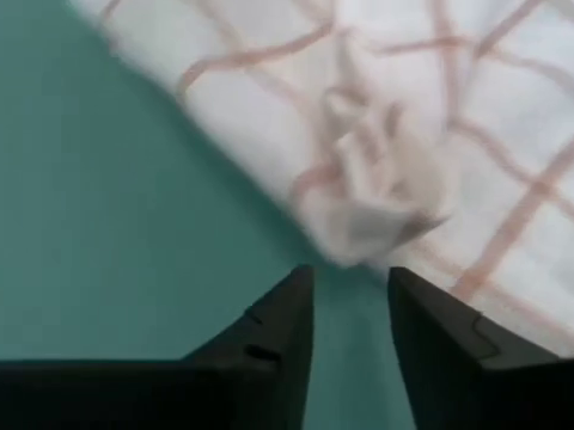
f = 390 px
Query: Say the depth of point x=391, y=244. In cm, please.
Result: 12
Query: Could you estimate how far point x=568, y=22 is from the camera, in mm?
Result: 186
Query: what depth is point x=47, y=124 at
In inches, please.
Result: 7
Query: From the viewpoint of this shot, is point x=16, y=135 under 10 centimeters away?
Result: no
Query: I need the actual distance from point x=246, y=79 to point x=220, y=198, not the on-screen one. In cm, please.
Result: 5
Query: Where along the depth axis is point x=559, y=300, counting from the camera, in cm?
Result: 12
